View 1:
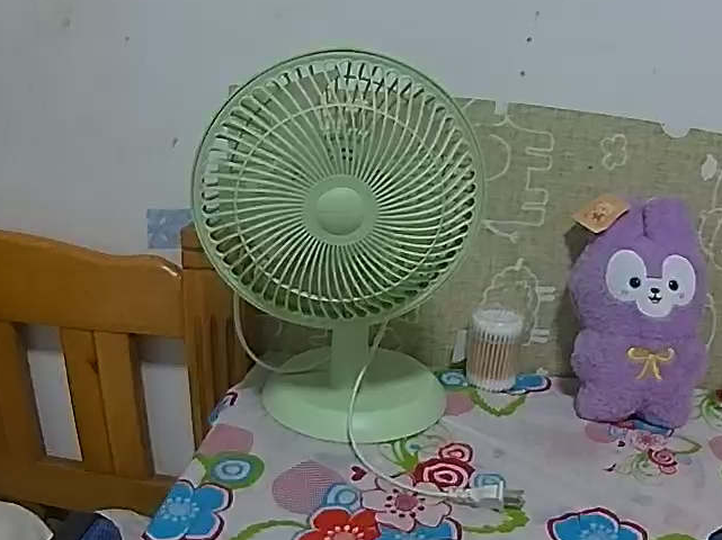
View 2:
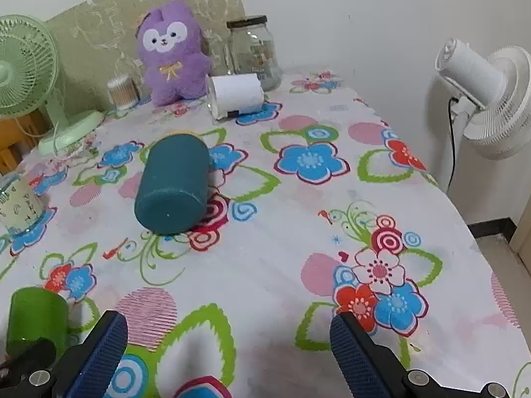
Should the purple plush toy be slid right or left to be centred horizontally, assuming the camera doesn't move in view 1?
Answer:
Left
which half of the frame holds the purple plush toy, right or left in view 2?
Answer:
Left
